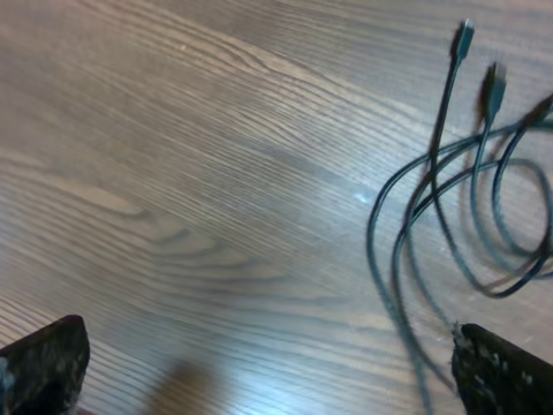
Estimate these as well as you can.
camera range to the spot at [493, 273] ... 29.9 cm.
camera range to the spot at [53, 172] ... 32.5 cm.
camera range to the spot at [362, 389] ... 30.8 cm.
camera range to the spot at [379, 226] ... 30.5 cm.
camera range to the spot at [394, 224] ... 30.4 cm.
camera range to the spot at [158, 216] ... 31.9 cm.
